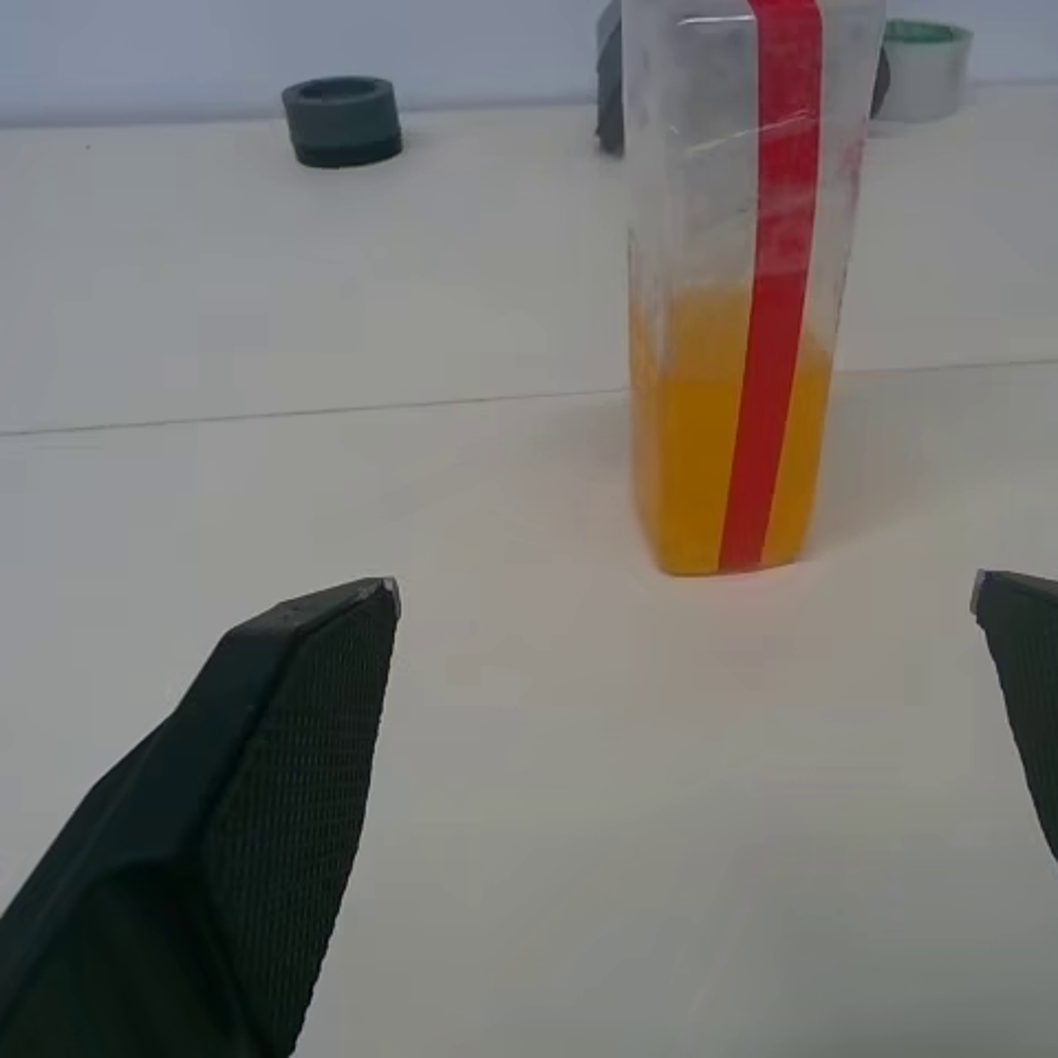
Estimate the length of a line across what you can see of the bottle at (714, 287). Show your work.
True size ~ 4.8 cm
Opposite edges: (629, 287), (843, 287)
Size in the image = 843 - 629 = 214 px
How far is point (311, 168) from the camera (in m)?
0.483
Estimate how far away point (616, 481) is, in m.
0.253
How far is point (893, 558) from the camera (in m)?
0.225
